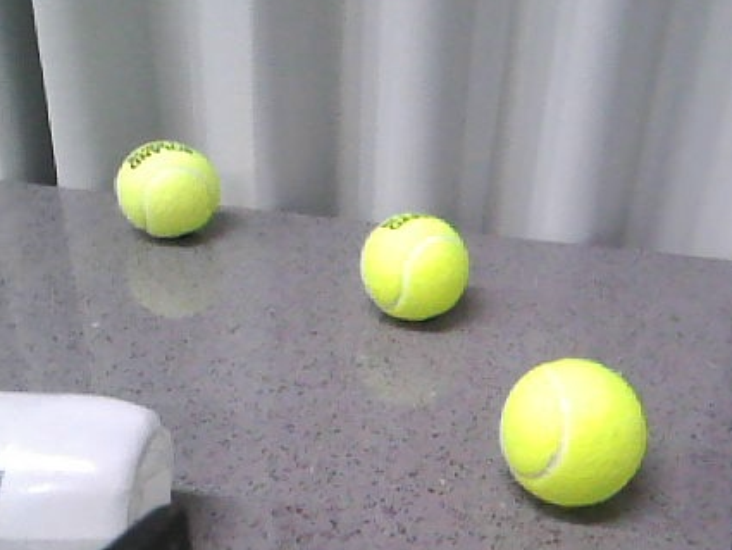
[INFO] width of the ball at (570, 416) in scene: 6.6 cm
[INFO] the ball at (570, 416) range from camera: 36.9 cm
